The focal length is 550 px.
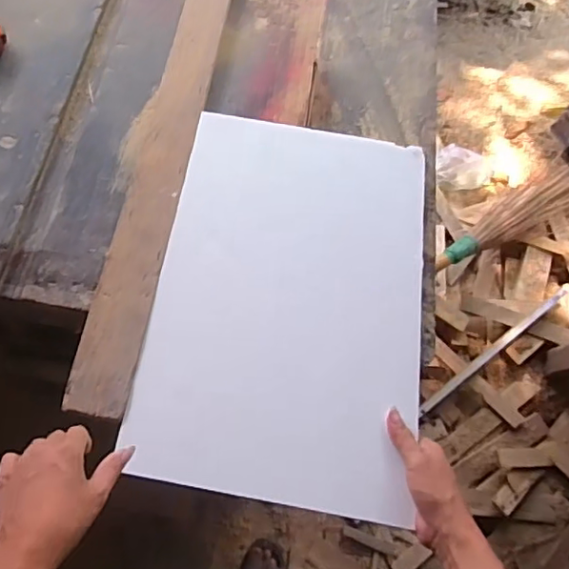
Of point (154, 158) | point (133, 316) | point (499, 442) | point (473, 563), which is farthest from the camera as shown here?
point (499, 442)

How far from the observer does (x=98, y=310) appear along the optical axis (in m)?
0.676

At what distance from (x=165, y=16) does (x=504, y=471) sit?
4.437ft

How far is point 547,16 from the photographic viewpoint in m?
2.443

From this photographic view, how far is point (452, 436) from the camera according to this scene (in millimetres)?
1571

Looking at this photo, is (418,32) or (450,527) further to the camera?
(418,32)

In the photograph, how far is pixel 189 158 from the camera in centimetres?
75.9

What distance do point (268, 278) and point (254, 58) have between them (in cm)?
38.7

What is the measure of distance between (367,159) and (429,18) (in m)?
0.343

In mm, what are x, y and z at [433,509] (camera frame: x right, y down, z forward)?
(148, 225, 609)

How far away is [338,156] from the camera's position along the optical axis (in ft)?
2.587

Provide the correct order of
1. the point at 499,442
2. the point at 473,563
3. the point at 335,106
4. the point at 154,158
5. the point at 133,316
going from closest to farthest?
the point at 473,563, the point at 133,316, the point at 154,158, the point at 335,106, the point at 499,442

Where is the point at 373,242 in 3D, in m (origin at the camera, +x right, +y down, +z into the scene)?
(0.117, -0.059, 0.749)

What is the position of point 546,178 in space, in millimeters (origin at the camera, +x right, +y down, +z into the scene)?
(875, -363, 1900)

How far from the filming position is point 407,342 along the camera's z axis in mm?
710

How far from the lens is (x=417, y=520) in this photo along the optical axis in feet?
2.059

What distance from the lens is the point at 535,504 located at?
1515 mm

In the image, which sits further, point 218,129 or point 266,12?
point 266,12

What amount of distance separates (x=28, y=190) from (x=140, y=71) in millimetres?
259

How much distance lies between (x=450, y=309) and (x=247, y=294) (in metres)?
1.040

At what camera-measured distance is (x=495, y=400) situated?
5.220 feet

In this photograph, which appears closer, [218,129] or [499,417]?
[218,129]

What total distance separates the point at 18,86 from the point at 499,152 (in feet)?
5.280
